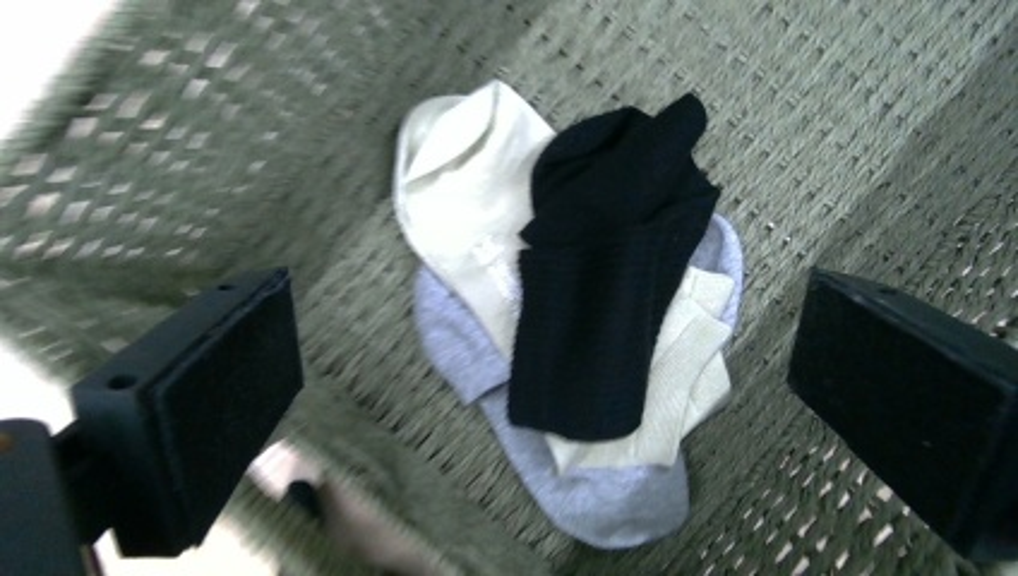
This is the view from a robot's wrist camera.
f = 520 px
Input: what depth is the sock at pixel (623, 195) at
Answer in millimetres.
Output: 190mm
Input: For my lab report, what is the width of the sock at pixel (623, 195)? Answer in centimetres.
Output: 6.0cm
